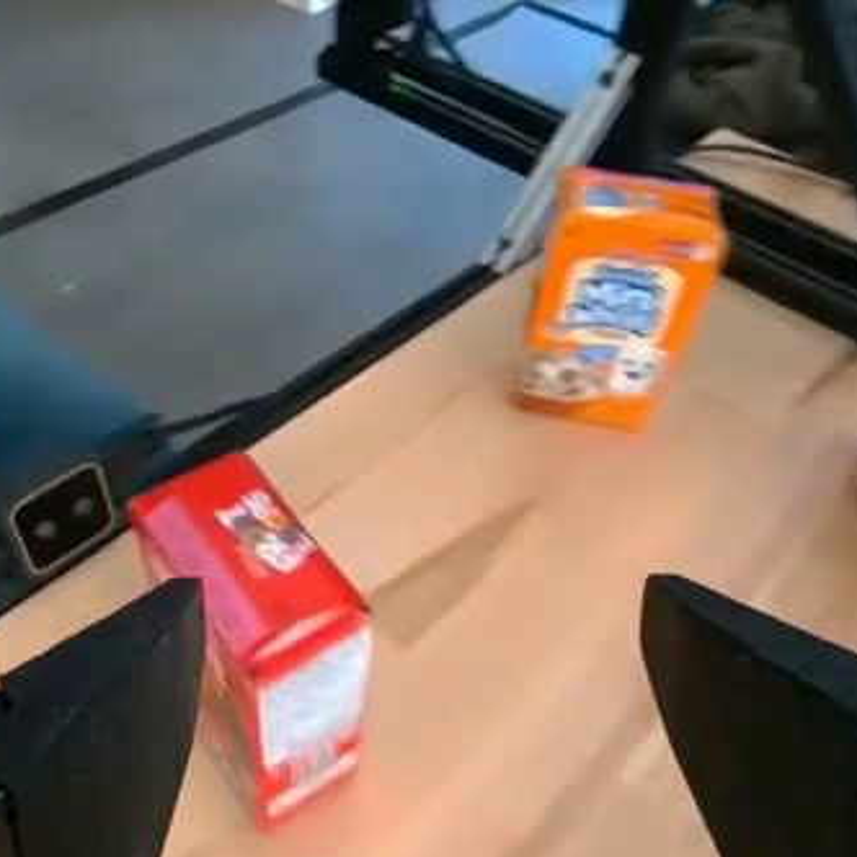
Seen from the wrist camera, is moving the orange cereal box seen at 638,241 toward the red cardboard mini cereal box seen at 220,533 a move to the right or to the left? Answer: left
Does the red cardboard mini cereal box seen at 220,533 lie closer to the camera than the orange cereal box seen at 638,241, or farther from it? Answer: closer
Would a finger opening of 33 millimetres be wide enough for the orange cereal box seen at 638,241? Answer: No.
